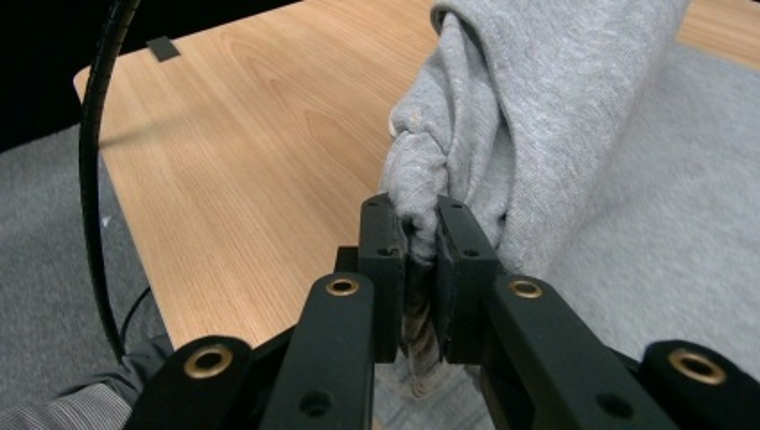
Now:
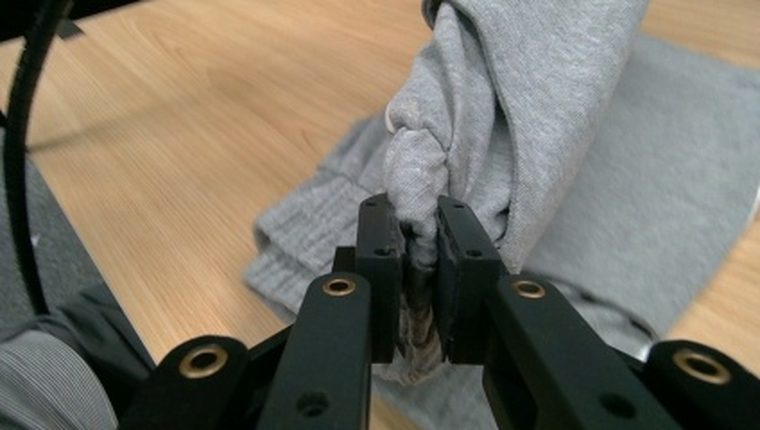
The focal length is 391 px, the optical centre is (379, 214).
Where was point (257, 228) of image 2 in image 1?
hidden
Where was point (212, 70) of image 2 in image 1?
[310, 114]
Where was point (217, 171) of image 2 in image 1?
[318, 256]
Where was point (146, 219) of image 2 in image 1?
[238, 314]
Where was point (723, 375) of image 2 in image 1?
on the gripper
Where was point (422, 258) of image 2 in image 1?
moved
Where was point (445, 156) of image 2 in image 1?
moved
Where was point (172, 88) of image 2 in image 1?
[268, 134]
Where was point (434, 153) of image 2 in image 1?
moved
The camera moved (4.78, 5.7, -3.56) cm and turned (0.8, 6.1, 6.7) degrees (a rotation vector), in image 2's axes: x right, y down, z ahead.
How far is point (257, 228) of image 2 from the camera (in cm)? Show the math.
In image 1: hidden, so can't triangulate
Depth ~ 20.5 cm
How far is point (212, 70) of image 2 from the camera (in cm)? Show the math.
In image 1: (310, 114)
Lens distortion: small
Corrected for the turn = (310, 114) rotated by (-0.8, -6.1, -6.7) degrees = (255, 129)
Shift in y = 129 - 70 = 59 px
Pixels from centre = 129 - 214 = -85 px
Depth = (focal length * move down - pixels from centre * move ahead) / shift = (391 * 5.7 - (-85) * (-3.56)) / 59 = (2228.7 - 302.6) / 59 = 1926.1 / 59 = 32.6 cm
